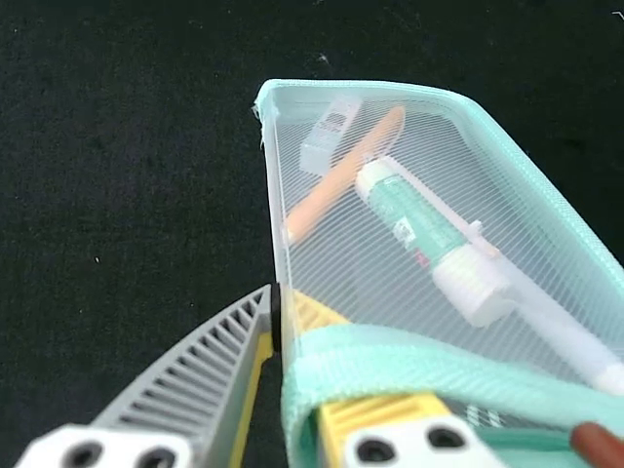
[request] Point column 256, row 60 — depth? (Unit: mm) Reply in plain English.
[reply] The depth is 315 mm.
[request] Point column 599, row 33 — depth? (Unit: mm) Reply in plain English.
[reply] The depth is 303 mm.
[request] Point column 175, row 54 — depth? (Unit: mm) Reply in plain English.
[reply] The depth is 322 mm.
